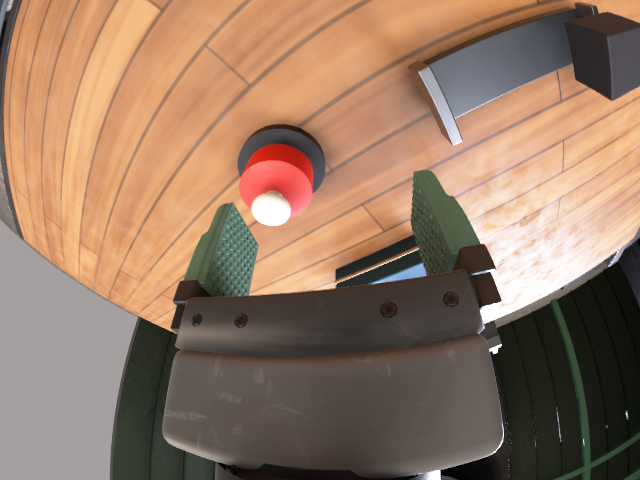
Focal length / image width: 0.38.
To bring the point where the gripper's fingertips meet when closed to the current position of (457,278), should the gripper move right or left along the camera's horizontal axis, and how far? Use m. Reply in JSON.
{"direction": "right", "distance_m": 0.036}

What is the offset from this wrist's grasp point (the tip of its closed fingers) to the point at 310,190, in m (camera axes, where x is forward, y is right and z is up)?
(0.076, -0.012, 0.028)

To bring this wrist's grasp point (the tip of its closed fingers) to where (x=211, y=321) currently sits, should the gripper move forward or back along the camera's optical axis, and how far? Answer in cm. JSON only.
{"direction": "back", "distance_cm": 6.1}

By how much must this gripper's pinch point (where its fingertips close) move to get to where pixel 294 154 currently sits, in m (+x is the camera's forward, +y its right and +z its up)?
(0.068, -0.025, 0.059)

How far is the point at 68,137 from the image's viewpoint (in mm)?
175

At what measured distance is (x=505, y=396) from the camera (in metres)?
2.722

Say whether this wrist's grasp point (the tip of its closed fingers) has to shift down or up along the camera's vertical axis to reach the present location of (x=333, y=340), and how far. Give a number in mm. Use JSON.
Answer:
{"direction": "down", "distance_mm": 41}

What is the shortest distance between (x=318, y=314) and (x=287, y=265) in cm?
32.0

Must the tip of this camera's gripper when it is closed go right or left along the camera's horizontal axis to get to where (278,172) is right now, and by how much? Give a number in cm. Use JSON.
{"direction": "left", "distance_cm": 3.7}

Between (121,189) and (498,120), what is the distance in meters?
0.477

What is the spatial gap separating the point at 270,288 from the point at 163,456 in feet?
11.967

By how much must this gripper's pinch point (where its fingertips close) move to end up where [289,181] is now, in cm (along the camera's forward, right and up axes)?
(6.5, -2.9, 3.3)

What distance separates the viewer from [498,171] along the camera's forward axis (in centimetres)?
23.3

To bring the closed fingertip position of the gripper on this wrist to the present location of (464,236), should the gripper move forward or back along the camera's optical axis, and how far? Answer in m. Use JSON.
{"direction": "back", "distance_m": 0.054}

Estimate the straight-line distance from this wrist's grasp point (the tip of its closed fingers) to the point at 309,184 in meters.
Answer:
0.079

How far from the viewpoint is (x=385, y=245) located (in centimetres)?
34.0

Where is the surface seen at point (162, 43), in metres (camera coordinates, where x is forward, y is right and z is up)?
(0.131, -0.141, 0.176)

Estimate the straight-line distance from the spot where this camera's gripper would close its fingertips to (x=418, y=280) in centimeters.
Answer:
7.6

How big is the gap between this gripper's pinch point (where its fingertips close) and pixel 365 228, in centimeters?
19.2

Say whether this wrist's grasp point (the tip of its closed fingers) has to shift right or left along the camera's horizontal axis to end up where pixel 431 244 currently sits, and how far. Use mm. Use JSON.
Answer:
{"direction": "right", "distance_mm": 46}
